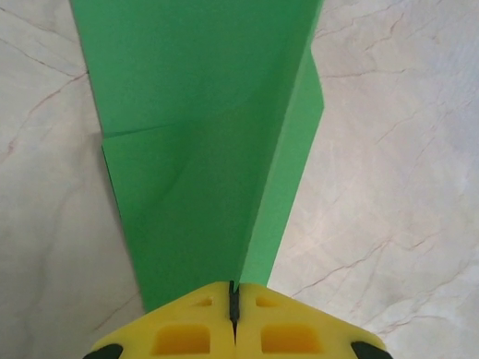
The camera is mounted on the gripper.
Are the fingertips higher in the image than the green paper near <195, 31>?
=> no
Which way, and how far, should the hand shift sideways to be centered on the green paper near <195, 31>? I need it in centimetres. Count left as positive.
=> 1.4
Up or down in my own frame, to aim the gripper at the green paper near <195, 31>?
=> up
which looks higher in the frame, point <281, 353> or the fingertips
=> the fingertips
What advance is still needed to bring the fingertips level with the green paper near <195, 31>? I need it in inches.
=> 2.8
